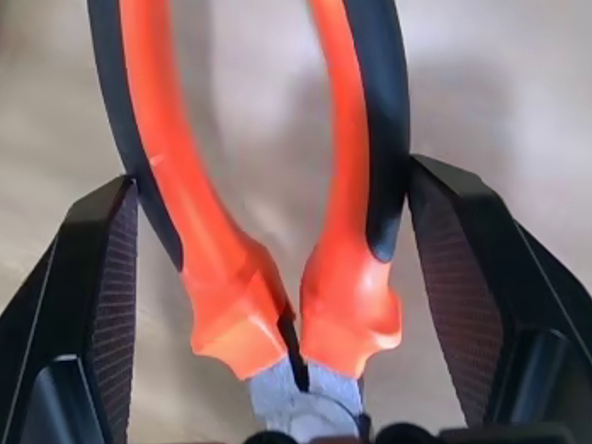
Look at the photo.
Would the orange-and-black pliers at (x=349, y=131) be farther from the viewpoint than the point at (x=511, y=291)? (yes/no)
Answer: yes
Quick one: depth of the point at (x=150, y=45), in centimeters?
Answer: 11.2 cm
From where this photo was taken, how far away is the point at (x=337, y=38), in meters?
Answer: 0.112 m
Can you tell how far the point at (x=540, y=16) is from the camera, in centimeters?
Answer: 16.9 cm
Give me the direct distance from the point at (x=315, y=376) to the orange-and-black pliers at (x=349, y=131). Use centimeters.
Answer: 4.5 cm
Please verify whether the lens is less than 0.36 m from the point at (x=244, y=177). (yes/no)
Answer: yes
